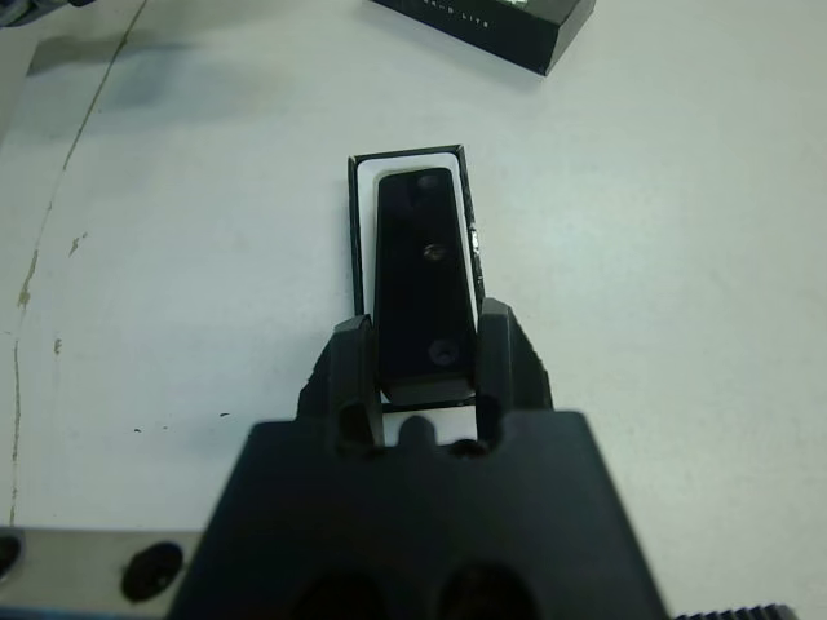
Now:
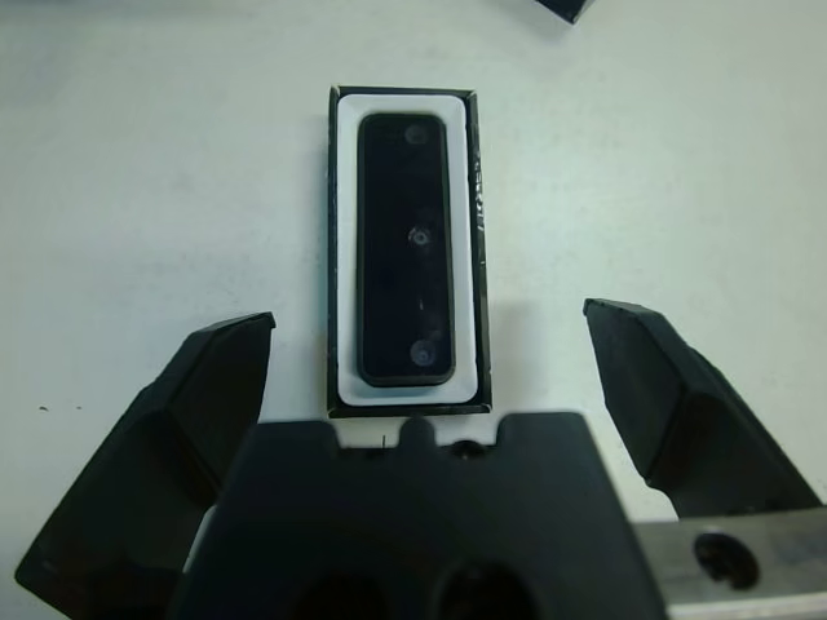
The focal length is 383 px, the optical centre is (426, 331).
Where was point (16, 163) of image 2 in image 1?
[109, 241]
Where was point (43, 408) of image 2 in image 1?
[137, 430]
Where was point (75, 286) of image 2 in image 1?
[161, 331]
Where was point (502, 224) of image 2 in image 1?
[499, 246]
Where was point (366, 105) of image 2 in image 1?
[379, 167]
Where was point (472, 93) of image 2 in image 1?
[460, 147]
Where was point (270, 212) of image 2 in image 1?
[308, 259]
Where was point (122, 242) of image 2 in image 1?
[195, 294]
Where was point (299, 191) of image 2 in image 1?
[329, 240]
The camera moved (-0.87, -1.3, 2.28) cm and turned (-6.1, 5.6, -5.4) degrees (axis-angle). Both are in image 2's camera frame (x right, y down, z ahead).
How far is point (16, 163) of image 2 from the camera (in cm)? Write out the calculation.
In image 1: (109, 241)
Lens distortion: too large to triangulate
Estimated depth ~ 13.5 cm
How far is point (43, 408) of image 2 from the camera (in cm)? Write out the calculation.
In image 1: (137, 430)
Lens distortion: too large to triangulate
Estimated depth ~ 12.5 cm
